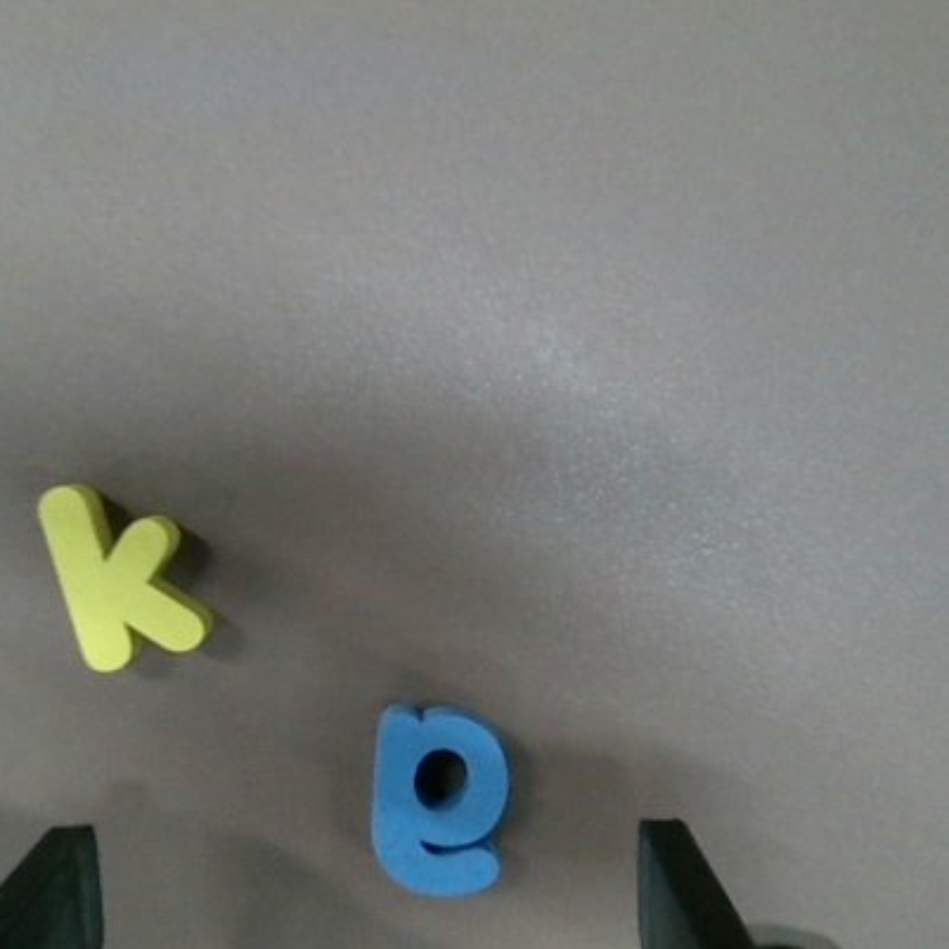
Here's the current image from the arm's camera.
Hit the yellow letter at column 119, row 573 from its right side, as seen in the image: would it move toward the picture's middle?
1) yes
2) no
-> 2) no
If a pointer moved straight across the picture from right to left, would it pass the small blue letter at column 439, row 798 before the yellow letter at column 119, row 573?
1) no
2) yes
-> 2) yes
